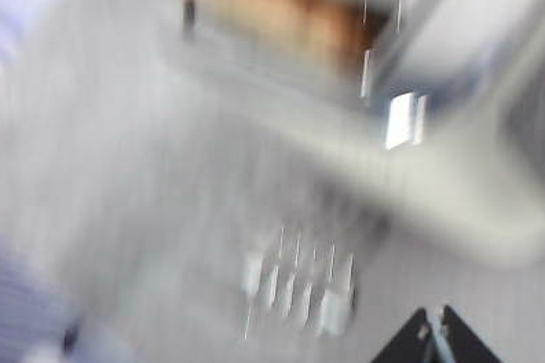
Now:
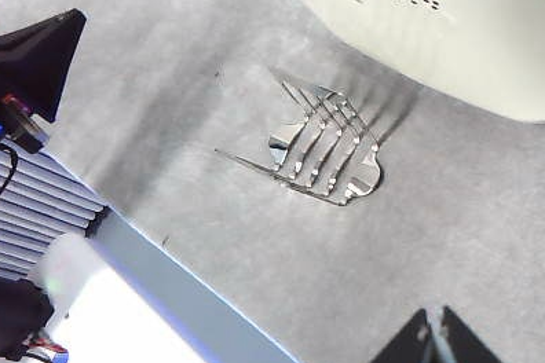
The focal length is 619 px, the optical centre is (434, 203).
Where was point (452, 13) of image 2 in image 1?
[410, 169]
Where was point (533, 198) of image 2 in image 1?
[511, 334]
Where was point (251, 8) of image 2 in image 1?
[231, 128]
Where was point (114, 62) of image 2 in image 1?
[97, 180]
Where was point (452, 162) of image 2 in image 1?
[428, 293]
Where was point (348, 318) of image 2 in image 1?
out of view
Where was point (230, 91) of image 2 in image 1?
[208, 212]
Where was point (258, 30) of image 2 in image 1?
[237, 151]
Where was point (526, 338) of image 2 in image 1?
out of view
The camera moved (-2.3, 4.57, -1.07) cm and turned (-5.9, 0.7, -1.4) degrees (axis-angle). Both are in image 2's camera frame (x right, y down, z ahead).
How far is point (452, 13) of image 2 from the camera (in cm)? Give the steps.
Same point in image 1: (410, 169)
Lens distortion: small
With the camera's turn undone = (410, 169) rotated by (5.9, -0.7, 1.4) degrees = (404, 104)
Shift in y = 104 − 13 = 91 px
Pixels from centre = 104 − 203 = -99 px
Depth = (focal length × move down − pixels from centre × move ahead) / shift = (619 × 4.57 − (-99) × (-1.07)) / 91 = (2828.83 − 105.93) / 91 = 2722.9 / 91 = 29.9 cm
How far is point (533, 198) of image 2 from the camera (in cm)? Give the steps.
Same point in image 1: (511, 334)
Lens distortion: small
With the camera's turn undone = (511, 334) rotated by (5.9, -0.7, 1.4) degrees = (500, 270)
Shift in y = 270 − 198 = 72 px
Pixels from centre = 270 − 203 = 67 px
Depth = (focal length × move down − pixels from centre × move ahead) / shift = (619 × 4.57 − 67 × (-1.07)) / 72 = (2828.83 − (-71.69)) / 72 = 2900.52 / 72 = 40.3 cm
